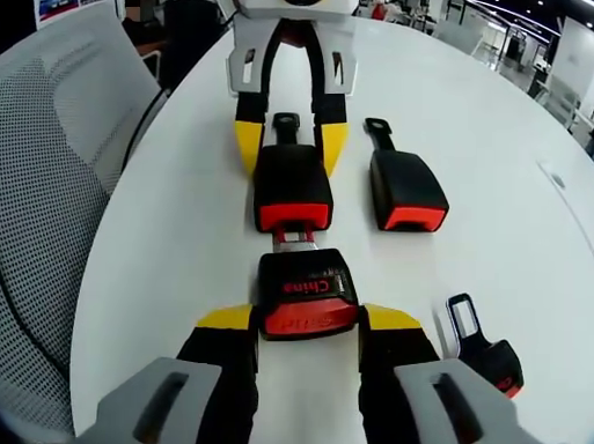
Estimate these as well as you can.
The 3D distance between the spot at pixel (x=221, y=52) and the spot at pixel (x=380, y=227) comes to 560 mm.
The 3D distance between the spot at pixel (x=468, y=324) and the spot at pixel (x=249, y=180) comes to 201 mm.
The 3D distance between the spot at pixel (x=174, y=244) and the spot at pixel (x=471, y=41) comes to 1610 mm.
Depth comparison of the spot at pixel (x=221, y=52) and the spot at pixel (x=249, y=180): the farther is the spot at pixel (x=221, y=52).
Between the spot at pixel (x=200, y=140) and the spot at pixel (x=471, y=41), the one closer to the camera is the spot at pixel (x=200, y=140).
